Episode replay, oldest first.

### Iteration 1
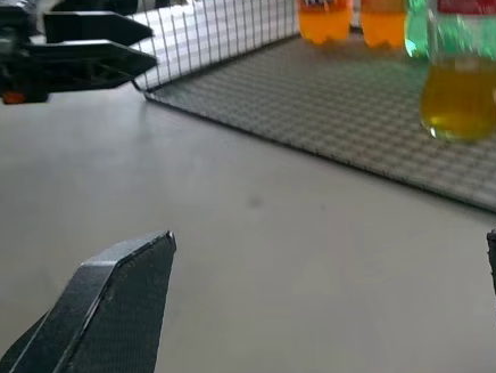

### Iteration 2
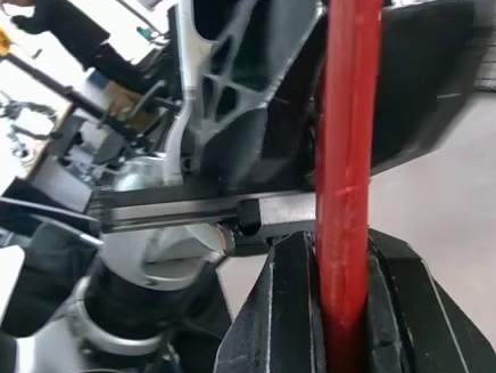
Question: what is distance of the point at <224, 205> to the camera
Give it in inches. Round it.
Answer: 4 inches

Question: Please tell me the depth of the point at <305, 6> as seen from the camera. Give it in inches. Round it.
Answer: 3 inches

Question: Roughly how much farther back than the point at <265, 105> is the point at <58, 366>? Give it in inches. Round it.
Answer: 8 inches

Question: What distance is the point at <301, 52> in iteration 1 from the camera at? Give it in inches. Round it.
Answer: 19 inches

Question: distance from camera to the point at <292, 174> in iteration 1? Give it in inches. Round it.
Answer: 11 inches

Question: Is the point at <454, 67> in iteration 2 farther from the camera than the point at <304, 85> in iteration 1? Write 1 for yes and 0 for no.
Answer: 0

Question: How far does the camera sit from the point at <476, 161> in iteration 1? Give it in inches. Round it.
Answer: 10 inches

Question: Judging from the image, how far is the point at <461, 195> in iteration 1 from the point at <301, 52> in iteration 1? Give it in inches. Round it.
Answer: 12 inches

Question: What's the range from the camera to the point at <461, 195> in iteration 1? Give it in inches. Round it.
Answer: 9 inches

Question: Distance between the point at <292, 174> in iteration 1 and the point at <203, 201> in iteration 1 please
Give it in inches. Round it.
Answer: 2 inches

